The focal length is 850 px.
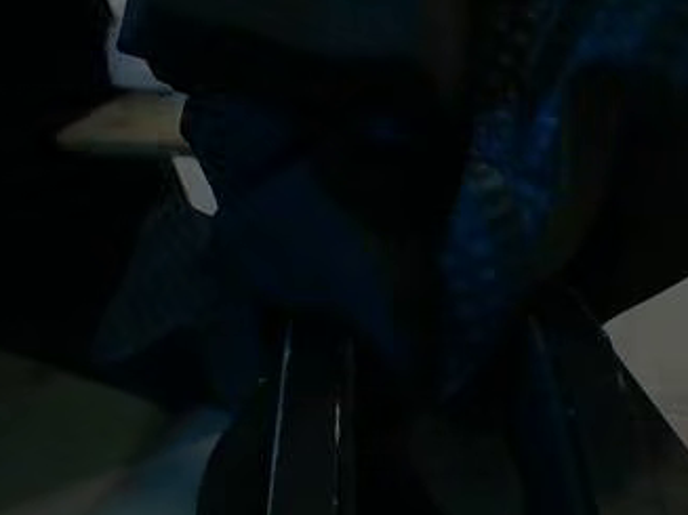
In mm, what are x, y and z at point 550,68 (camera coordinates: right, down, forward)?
(20, -18, 80)

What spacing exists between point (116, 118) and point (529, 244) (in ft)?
2.545

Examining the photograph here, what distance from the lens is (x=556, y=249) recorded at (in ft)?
0.266

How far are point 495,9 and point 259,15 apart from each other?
0.077 ft

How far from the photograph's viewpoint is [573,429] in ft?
0.247

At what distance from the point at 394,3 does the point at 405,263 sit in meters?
0.025

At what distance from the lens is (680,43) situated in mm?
78

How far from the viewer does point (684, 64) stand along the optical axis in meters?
0.078

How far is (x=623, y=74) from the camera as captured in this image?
79 mm

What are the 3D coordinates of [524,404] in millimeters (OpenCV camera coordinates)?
(18, 14, 85)

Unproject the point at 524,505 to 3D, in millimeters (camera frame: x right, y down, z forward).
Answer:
(18, 25, 89)

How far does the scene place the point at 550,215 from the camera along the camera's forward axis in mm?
79

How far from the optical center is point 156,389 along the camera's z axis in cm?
12.3

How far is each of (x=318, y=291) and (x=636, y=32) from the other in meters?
0.040

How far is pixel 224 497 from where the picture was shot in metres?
0.075

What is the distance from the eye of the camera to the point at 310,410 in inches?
3.04

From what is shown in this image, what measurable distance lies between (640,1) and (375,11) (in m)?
0.025
